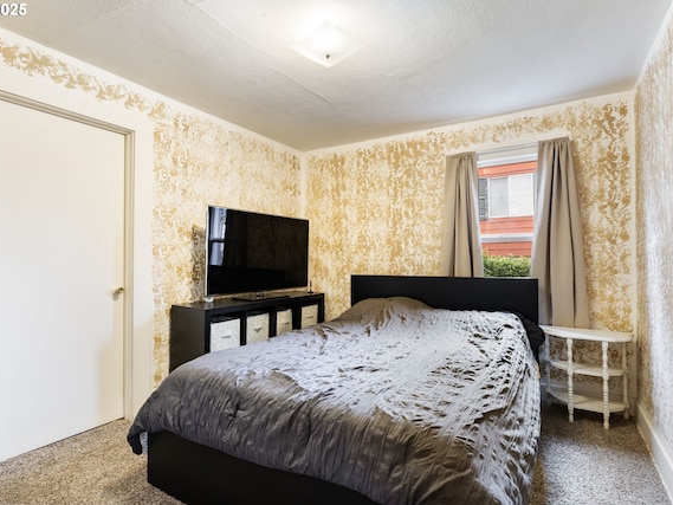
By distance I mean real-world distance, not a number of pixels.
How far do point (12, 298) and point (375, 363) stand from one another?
2207 millimetres

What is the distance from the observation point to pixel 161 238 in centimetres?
299

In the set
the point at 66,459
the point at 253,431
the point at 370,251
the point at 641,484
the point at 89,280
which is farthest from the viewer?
the point at 370,251

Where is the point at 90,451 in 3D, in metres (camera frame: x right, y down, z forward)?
(-1.50, 1.22, 2.33)

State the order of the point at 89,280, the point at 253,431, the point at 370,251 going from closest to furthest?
the point at 253,431, the point at 89,280, the point at 370,251

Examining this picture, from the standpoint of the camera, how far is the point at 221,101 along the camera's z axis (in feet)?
10.0

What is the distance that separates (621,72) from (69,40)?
3603 mm

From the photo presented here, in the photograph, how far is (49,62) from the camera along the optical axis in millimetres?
2375

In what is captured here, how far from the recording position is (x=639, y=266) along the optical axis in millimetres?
2640

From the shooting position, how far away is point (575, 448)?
2242 mm

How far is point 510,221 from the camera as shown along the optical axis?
3469 mm

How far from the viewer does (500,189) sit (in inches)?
139

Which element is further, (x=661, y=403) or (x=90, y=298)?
(x=90, y=298)

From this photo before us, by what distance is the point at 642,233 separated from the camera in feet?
8.18

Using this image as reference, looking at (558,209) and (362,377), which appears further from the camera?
(558,209)

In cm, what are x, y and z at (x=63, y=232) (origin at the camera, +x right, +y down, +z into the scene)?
(-181, -13, 253)

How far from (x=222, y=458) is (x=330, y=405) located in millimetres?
598

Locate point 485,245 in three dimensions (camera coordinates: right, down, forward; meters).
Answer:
(1.45, -0.07, 3.52)

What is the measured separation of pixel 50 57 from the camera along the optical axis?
93.7 inches

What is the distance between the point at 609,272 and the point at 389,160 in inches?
87.7

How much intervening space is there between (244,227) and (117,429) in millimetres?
1758

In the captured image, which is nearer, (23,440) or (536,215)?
(23,440)

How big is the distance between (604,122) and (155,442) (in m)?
3.78
